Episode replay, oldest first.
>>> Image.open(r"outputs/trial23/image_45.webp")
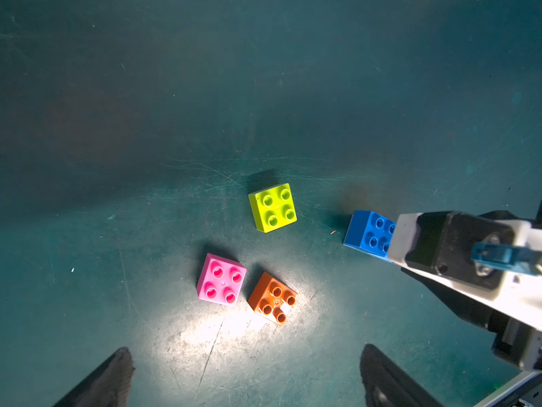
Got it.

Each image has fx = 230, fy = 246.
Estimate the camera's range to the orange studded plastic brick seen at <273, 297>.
approx. 19.5 centimeters

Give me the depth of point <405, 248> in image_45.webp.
approx. 14.0 centimeters

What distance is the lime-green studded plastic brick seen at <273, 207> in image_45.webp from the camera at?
approx. 18.8 centimeters

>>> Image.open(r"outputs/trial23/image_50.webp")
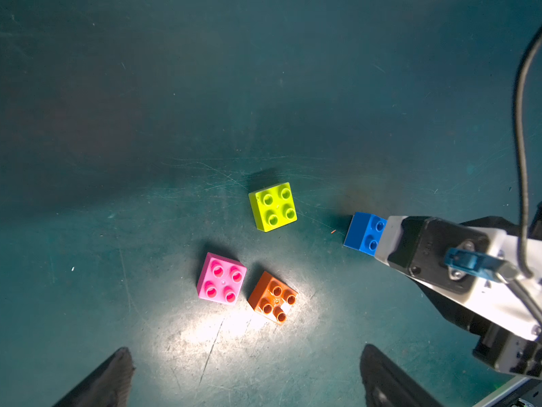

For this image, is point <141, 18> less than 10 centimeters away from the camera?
no

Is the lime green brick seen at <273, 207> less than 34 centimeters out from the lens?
yes

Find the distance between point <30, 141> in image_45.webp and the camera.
approx. 13.5 centimeters

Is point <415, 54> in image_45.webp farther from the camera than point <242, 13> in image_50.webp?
yes

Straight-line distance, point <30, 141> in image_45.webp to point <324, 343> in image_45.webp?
approx. 29.7 centimeters

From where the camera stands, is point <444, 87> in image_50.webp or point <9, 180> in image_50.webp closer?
point <9, 180> in image_50.webp

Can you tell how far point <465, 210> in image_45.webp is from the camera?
approx. 30.8 centimeters

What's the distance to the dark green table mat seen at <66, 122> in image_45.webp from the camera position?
approx. 14.2 centimeters

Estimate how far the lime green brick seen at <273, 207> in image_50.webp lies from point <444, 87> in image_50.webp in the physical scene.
approx. 23.8 centimeters

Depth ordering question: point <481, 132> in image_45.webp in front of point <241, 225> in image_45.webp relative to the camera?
no

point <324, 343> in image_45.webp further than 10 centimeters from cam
yes

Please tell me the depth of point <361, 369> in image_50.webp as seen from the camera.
approx. 9.2 centimeters

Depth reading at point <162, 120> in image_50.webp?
approx. 16.5 centimeters

